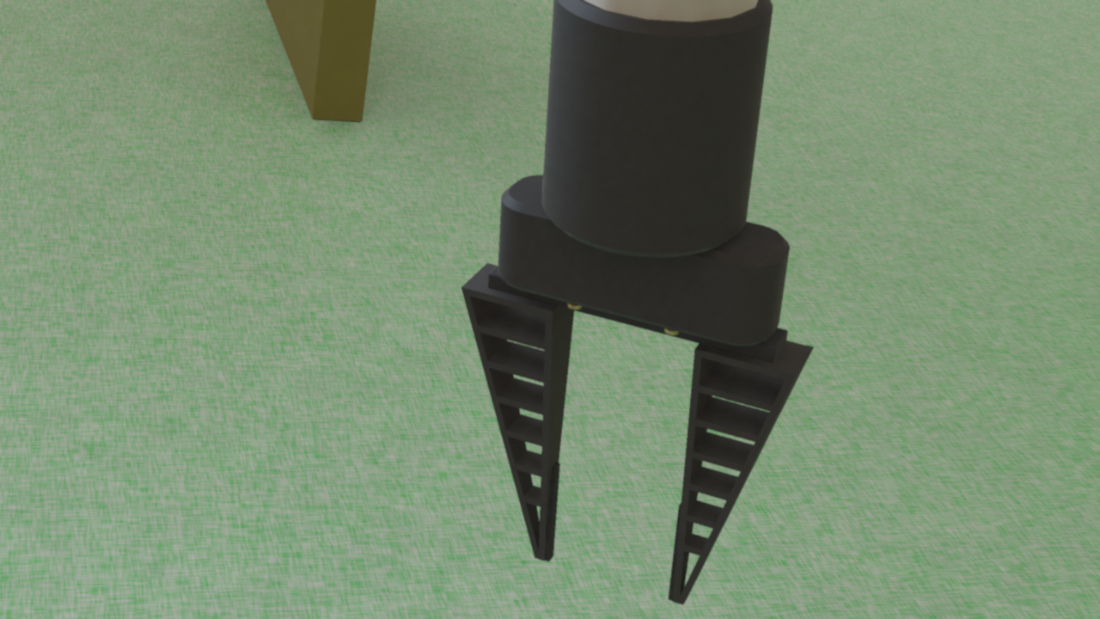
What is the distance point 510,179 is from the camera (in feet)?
10.126

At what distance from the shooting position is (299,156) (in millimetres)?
3026

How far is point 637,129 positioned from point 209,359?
189.5 cm

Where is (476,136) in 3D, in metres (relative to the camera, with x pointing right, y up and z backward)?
(-0.141, 0.332, -3.256)

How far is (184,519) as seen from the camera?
1979 mm

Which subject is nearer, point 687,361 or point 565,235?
point 565,235

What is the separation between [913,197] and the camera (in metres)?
3.339

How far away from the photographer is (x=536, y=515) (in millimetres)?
621

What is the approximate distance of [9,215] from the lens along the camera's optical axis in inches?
103.34

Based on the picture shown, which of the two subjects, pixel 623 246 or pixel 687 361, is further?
pixel 687 361

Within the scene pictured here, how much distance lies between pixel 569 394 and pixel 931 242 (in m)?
1.032

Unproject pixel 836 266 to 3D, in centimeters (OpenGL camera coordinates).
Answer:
(50.0, 7.4, -296.4)

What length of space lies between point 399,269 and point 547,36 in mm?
1376

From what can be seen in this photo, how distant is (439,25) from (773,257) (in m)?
3.399

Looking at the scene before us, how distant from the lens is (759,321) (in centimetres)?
53.3

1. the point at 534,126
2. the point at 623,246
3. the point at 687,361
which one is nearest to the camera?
the point at 623,246

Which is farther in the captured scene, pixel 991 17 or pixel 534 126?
pixel 991 17

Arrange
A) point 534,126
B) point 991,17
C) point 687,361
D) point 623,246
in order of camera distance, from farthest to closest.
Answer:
point 991,17 → point 534,126 → point 687,361 → point 623,246

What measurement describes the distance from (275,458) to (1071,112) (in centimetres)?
256.1

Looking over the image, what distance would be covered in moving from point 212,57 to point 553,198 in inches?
118.40

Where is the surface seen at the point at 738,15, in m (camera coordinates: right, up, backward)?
(0.055, 0.085, -0.492)

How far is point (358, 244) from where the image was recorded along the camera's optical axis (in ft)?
8.964

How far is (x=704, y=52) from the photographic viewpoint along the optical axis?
48.6cm
